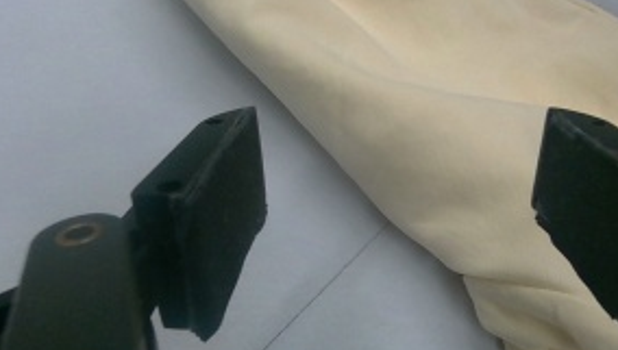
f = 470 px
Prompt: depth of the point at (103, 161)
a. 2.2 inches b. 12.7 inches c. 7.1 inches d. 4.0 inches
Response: c

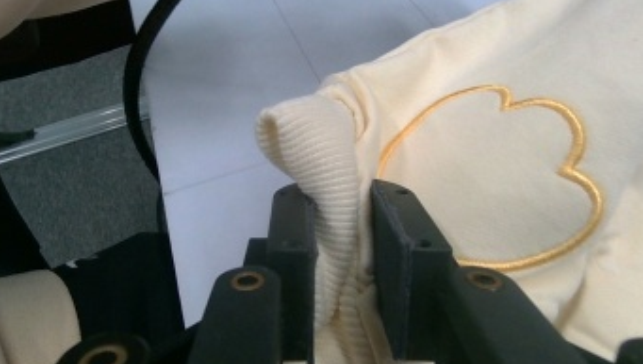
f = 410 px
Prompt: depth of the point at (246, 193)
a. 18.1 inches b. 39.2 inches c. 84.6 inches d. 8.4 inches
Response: d

